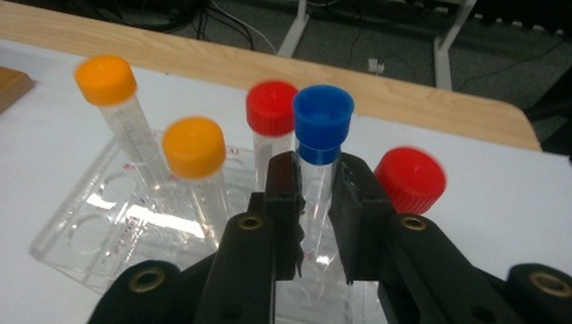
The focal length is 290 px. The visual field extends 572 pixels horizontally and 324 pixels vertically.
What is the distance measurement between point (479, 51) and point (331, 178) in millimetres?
1893

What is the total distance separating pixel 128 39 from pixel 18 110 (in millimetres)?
160

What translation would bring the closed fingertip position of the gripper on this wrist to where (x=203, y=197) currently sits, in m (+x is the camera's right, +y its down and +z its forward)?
(-0.042, 0.008, 0.004)

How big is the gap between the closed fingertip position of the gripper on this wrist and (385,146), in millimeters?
178

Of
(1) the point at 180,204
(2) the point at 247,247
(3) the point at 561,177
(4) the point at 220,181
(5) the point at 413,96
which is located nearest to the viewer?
(2) the point at 247,247

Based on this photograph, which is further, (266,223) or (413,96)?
(413,96)

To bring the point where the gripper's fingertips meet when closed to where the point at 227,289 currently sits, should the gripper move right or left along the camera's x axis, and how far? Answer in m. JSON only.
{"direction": "left", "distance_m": 0.019}

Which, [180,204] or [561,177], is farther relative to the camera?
[561,177]

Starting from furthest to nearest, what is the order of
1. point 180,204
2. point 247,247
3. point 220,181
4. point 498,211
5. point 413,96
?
point 413,96 > point 498,211 > point 180,204 > point 220,181 > point 247,247

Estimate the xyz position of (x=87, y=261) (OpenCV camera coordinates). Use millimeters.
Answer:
(-83, 42, 122)

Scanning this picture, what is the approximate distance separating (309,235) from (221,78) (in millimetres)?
278

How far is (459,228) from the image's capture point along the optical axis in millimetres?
224

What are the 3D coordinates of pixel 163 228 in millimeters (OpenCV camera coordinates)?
(-57, 31, 136)

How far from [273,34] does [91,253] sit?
5.056 ft

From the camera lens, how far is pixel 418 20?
1708 millimetres

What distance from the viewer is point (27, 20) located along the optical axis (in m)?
0.37

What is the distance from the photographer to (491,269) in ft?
0.68

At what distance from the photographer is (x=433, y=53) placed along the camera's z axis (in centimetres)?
150.9

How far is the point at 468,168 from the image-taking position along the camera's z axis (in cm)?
26.1

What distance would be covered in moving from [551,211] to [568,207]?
1.8 centimetres

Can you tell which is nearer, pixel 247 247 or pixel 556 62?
pixel 247 247

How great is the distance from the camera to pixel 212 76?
339mm

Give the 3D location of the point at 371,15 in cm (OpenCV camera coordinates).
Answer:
(49.9, -84.6, 169.2)

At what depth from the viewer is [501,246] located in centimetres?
21.8

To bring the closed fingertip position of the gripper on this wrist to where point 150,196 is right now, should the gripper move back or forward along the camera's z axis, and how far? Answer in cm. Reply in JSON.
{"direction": "forward", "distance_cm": 3.2}

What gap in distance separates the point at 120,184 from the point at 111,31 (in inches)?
12.83

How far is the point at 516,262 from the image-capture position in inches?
8.31
